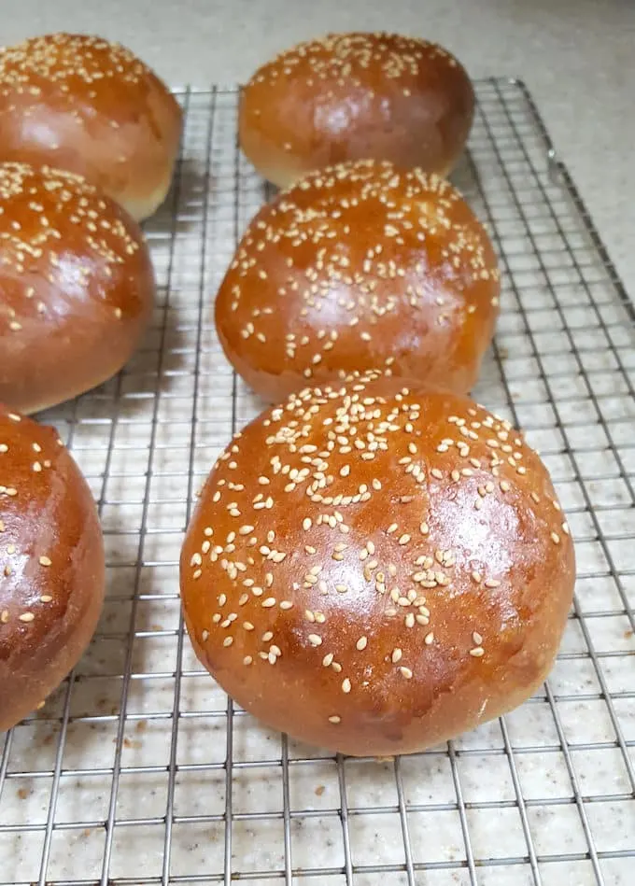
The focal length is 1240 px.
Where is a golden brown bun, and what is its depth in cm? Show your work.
Pixel: (377, 568)
Edges: (181, 576), (573, 559)
Size in the image = √((573 - 181)² + (576 - 559)²) = 392 px
Real size ≈ 10.3 cm
Depth = focal length × real size / size in the image = 1240 × 10.3 / 392 = 32.6 cm
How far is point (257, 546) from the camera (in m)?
0.332
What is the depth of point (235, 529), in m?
0.339
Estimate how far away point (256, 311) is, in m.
0.419
